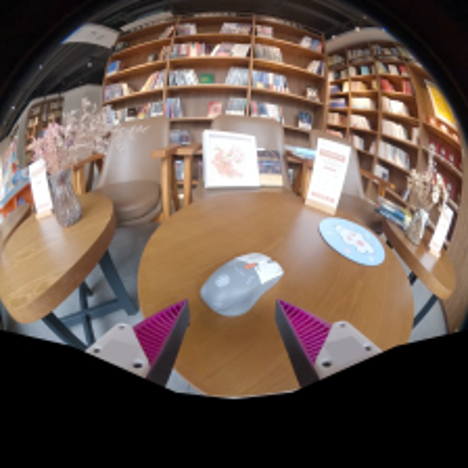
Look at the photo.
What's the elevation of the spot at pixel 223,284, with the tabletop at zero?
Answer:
3 cm
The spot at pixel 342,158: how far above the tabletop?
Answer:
18 cm
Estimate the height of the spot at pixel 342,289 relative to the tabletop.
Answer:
0 cm
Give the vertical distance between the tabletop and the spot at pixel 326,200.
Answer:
3 cm
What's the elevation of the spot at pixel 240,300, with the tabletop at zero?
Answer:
2 cm
